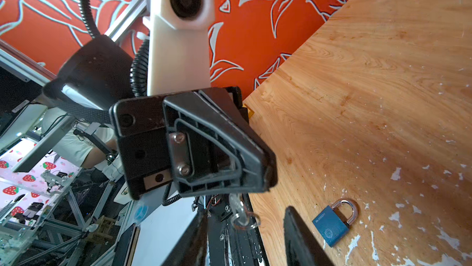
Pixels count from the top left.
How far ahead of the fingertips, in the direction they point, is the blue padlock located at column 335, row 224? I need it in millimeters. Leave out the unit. 92
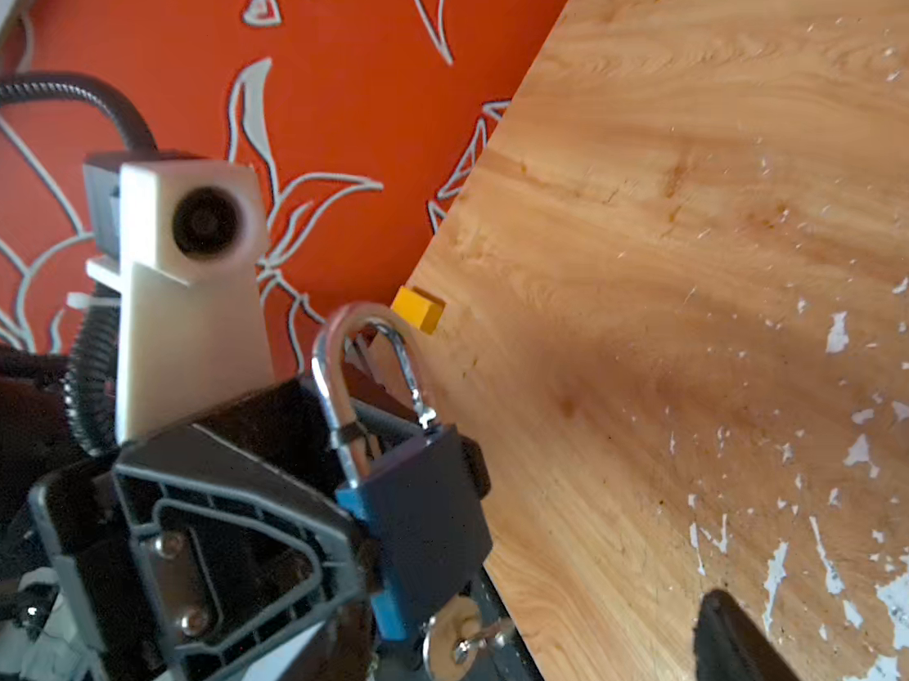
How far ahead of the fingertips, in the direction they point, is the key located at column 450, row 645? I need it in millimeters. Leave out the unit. 27
